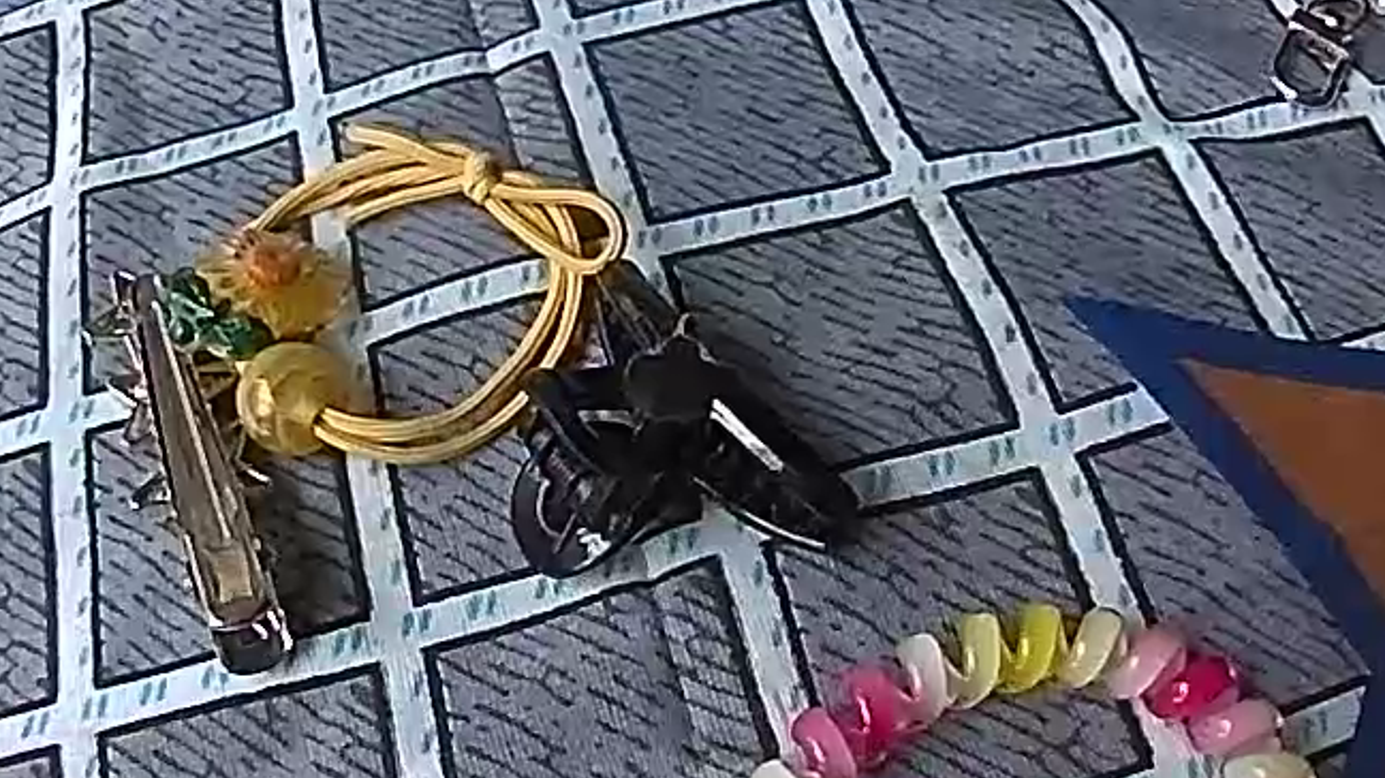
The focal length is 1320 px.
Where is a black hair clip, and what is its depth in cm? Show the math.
Location: (633, 432)
Endpoints: (550, 571), (746, 381)
Apparent size = sqrt((746 - 550)**2 + (571 - 381)**2) = 273 px
True size ~ 3.0 cm
Depth = focal length * true size / apparent size = 1320 * 3.0 / 273 = 14.5 cm
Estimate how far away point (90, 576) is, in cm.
15.1
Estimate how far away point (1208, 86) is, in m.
0.175
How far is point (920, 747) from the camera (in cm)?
13.5
